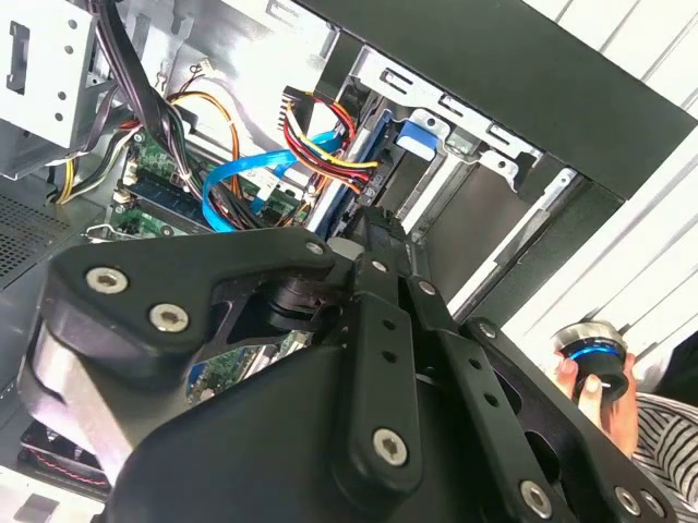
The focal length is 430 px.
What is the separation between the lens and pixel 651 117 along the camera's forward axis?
0.15m

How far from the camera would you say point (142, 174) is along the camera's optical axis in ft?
1.14

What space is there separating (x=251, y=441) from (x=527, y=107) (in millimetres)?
148

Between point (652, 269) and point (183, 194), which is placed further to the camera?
point (652, 269)

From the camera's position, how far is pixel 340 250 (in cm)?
13.2

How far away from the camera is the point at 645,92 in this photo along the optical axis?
0.15 metres

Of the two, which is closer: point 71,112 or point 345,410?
point 345,410

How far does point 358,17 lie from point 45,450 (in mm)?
381

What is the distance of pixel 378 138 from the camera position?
199mm

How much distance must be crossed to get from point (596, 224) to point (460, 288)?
64 mm

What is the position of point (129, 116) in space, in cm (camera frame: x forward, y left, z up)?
(30.4, 15.4, 10.2)

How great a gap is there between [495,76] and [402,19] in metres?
0.04

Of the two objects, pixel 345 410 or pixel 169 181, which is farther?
pixel 169 181

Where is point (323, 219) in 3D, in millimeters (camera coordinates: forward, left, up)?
(217, 12, 20)

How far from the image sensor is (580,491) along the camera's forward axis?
83 millimetres

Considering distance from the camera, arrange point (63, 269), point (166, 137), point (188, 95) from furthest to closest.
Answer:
point (188, 95) > point (166, 137) > point (63, 269)

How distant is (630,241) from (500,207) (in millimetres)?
198

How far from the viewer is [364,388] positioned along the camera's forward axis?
7.0cm

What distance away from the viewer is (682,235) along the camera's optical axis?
36.5 cm

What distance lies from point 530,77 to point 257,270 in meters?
0.12

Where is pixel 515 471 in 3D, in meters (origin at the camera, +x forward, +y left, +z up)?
(0.068, -0.027, -0.034)

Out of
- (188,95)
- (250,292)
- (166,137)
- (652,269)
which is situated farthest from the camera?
(652,269)

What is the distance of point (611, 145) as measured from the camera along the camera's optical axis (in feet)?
0.53
